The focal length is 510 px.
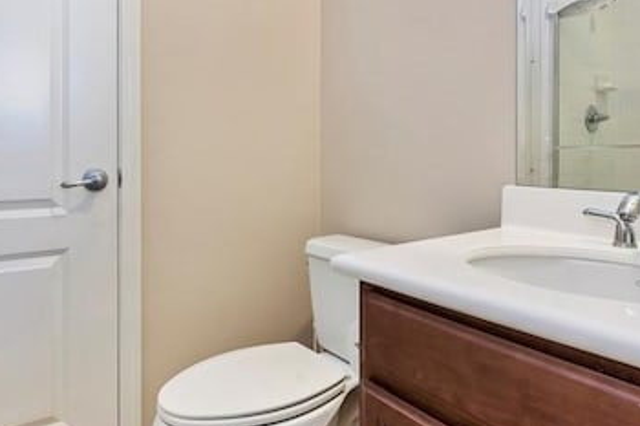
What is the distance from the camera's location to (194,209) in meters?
1.60

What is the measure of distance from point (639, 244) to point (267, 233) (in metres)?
1.11

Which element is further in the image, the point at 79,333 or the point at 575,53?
the point at 79,333

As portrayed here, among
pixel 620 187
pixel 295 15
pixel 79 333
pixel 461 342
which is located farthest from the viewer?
pixel 295 15

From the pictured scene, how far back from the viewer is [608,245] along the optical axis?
3.19 feet

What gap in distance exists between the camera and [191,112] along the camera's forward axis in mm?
1552

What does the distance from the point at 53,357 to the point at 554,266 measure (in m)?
1.26

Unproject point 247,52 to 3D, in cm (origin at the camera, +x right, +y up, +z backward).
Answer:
(-24, 53, -163)

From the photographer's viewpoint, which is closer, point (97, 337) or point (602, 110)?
point (602, 110)

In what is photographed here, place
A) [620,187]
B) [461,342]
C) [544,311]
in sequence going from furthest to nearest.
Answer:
[620,187]
[461,342]
[544,311]

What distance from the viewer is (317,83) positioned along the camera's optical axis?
1.80 meters

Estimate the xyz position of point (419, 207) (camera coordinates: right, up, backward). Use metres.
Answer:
(0.28, 0.02, -1.48)

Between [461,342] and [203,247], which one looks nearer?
[461,342]

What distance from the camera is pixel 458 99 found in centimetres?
134

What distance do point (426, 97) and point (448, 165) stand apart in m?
0.20

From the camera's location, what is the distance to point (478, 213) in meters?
1.32

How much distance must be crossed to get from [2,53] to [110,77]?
0.26 metres

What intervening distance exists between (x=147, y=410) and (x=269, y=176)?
79cm

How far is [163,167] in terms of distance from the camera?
1.52 m

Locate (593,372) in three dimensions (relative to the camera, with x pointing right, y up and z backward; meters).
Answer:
(0.29, -0.16, -0.57)

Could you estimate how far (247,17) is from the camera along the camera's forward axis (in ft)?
5.30

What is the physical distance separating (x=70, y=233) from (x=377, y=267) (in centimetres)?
98

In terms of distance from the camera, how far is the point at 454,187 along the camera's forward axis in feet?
4.51
